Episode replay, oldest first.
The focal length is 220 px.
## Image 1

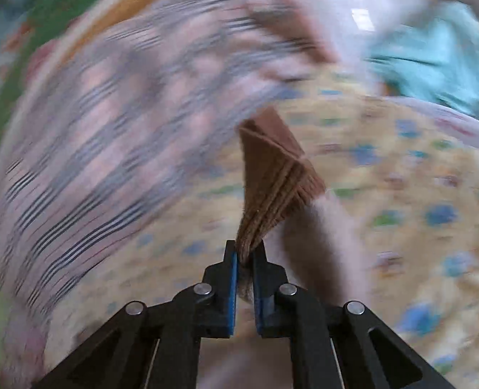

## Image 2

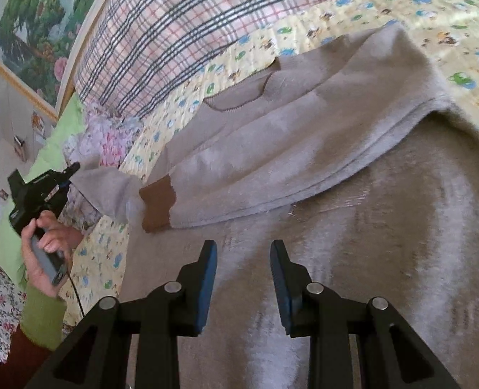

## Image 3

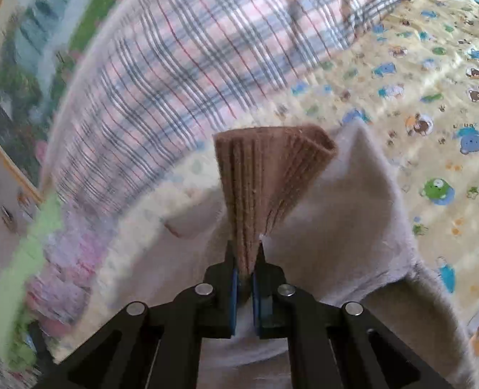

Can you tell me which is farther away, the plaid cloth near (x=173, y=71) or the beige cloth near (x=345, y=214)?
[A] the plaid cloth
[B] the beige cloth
A
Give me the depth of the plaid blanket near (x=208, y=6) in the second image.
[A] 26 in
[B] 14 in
B
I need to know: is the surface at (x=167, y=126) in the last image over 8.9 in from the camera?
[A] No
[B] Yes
B
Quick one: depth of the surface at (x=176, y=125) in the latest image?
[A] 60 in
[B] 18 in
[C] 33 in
B
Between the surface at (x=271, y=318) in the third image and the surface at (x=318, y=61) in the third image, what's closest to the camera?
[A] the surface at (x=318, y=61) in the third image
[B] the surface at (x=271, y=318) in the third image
B
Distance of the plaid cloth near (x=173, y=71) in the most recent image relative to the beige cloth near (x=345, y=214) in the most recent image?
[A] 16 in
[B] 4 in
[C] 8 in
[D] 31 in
A
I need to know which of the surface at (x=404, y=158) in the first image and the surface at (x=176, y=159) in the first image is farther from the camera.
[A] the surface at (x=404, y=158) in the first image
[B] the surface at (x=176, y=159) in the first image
B
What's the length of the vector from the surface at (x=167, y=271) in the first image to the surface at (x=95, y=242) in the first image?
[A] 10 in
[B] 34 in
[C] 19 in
A
